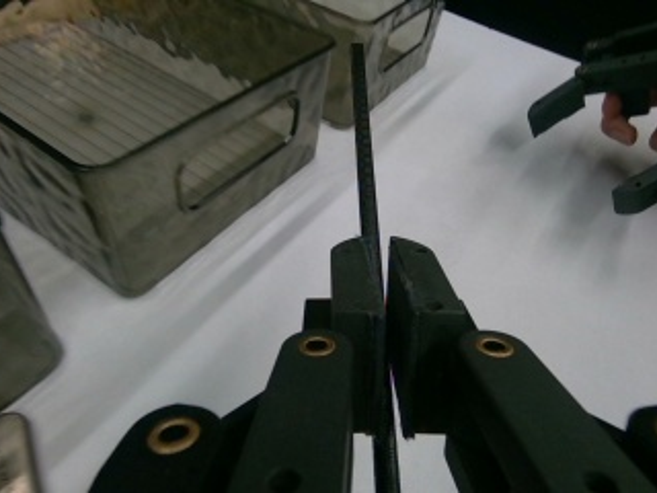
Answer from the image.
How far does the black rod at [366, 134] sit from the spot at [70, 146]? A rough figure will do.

Looks like 21 cm.

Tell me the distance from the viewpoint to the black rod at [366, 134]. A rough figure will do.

Roughly 13 cm.

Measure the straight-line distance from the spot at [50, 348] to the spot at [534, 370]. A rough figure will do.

It's about 17 cm.

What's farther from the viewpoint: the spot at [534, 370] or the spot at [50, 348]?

The spot at [50, 348] is the more distant one.

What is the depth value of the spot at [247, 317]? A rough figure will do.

It's roughly 21 cm from the lens.

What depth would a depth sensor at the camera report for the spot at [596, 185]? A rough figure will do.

Roughly 32 cm from the viewpoint.

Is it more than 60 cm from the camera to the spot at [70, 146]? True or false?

false

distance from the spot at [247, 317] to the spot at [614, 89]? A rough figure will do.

Roughly 27 cm in a straight line.

